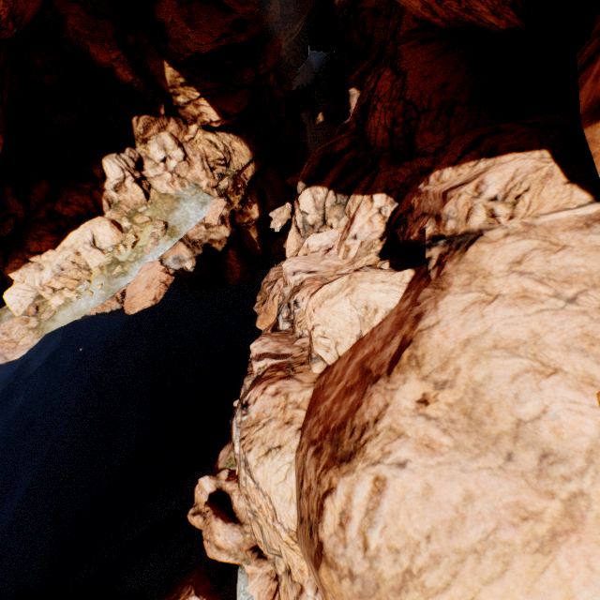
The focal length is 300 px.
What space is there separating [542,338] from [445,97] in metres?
10.4

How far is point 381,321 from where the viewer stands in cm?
651

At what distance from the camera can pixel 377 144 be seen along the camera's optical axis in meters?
13.4

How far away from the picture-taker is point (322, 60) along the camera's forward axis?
1972 inches

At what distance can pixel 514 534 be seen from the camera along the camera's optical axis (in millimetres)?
3344

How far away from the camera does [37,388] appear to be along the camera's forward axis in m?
19.9

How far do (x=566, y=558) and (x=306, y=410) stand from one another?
4.52 metres

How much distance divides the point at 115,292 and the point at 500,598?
27.6 metres

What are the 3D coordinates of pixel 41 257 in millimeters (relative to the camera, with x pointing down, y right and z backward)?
(-3539, -21429, -24891)

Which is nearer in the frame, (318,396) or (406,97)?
(318,396)

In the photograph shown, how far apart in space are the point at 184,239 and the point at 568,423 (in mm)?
27473

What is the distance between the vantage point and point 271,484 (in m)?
6.13

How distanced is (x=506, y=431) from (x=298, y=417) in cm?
401

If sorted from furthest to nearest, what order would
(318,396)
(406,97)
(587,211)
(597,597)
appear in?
(406,97), (318,396), (587,211), (597,597)

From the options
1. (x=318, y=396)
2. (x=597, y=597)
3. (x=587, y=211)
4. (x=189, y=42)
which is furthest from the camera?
(x=189, y=42)

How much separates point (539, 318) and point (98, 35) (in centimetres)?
3384

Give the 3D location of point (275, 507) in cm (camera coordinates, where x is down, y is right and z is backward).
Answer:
(416, -50, -602)

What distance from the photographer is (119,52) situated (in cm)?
2388

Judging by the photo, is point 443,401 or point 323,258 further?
point 323,258

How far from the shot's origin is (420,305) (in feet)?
18.0

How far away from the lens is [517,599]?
10.6 feet

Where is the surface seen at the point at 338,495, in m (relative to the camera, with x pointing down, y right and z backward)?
(2.65, 0.53, -4.07)

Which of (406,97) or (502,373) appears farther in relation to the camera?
(406,97)
